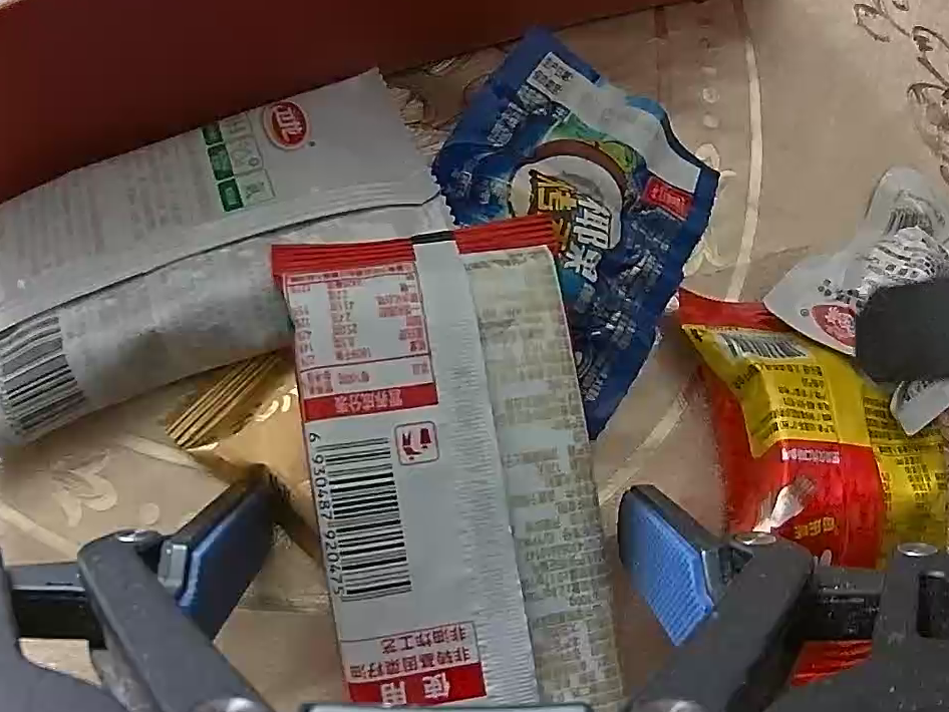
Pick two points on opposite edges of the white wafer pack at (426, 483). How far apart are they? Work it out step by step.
Real size ≈ 5.4 cm
Edge pixels: (316, 502), (589, 457)
Apparent size = √((589 − 316)² + (502 − 457)²) = 277 px
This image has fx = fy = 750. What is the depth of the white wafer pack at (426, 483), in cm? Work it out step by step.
Distance from the camera = focal length × real size / apparent size = 750 × 5.4 / 277 = 14.6 cm
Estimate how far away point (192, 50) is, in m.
0.153
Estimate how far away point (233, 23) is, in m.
0.151
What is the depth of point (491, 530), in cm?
13.9
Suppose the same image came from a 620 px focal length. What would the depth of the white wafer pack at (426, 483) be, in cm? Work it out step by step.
Distance from the camera = focal length × real size / apparent size = 620 × 5.4 / 277 = 12.1 cm
